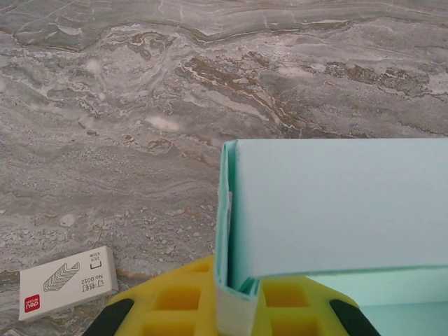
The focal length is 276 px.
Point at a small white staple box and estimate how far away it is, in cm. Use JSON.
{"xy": [66, 282], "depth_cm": 17.5}
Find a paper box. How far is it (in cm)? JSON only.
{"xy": [336, 203], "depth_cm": 5.8}
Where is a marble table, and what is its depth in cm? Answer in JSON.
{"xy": [140, 105], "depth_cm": 27.0}
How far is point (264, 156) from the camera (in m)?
0.067
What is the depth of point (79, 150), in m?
0.241
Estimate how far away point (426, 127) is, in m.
0.278
